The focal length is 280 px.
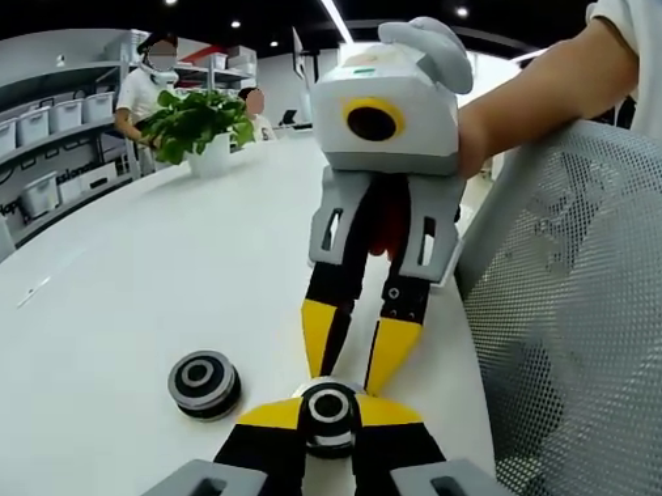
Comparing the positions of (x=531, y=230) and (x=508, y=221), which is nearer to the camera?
(x=531, y=230)

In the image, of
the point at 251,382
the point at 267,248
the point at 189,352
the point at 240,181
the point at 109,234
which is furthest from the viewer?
the point at 240,181

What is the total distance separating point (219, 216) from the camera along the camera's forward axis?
0.42 meters

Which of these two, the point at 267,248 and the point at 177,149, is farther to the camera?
the point at 177,149

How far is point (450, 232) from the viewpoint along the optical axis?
0.438 ft

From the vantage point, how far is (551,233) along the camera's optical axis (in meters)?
0.16

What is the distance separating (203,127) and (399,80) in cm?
77.2

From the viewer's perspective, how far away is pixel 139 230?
405mm

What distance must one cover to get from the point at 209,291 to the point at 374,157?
186 millimetres

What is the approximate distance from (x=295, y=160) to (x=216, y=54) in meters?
3.50

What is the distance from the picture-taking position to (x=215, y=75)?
3.15 metres

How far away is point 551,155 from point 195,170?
0.88 metres

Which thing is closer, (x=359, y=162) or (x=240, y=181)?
(x=359, y=162)

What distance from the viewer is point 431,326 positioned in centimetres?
18.7

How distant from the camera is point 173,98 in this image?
2.228 feet

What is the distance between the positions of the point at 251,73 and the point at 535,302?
16.525 ft

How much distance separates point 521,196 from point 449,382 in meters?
0.18

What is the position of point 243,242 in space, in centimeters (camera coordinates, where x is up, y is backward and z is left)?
(0.8, -32.7, 10.6)

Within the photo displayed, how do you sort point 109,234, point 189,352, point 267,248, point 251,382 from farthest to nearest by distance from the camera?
point 109,234, point 267,248, point 189,352, point 251,382

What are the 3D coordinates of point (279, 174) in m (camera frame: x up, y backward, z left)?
(0.187, -0.681, 0.131)

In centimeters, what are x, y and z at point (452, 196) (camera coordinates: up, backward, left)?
(2.9, -13.9, -6.5)

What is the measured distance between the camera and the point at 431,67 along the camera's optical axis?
0.10 m

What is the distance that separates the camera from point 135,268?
0.28 metres
